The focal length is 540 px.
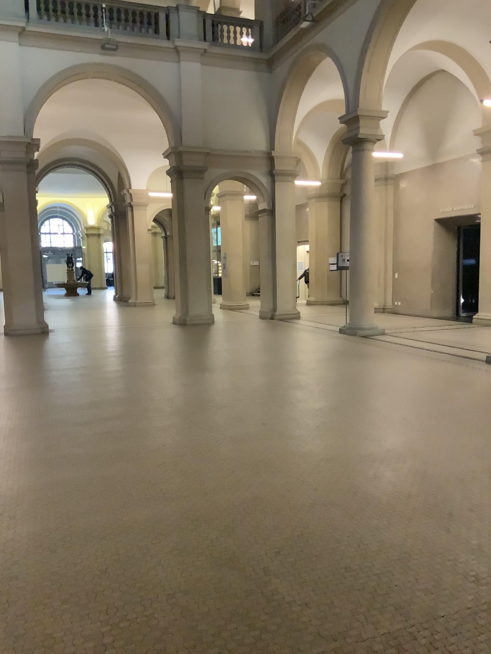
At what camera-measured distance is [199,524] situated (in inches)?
129

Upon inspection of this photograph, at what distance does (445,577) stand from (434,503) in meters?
0.84

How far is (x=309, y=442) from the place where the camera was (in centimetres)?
471

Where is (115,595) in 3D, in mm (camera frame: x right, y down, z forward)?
(-617, 1316, 2588)

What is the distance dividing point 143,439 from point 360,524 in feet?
7.35

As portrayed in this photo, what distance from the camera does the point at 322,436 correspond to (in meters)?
4.83

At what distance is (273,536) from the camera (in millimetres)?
3111

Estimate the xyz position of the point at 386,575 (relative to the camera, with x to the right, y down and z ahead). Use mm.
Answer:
(707, 1273, 2705)

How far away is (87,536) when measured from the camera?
124 inches

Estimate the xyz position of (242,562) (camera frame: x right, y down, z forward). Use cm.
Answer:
(-1, 127, 285)

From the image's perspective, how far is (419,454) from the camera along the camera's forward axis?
4328 mm

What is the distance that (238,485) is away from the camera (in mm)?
3848

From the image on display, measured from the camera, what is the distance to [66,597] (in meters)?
2.58

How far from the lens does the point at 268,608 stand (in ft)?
8.11
